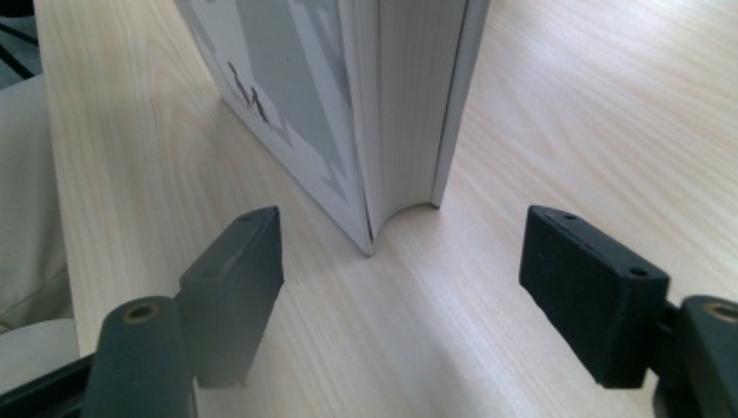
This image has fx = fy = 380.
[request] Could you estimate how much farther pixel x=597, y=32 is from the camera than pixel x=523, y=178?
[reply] 6.7 cm
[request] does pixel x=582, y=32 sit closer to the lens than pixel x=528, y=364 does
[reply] no
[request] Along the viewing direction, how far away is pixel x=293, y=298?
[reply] 16.5 cm
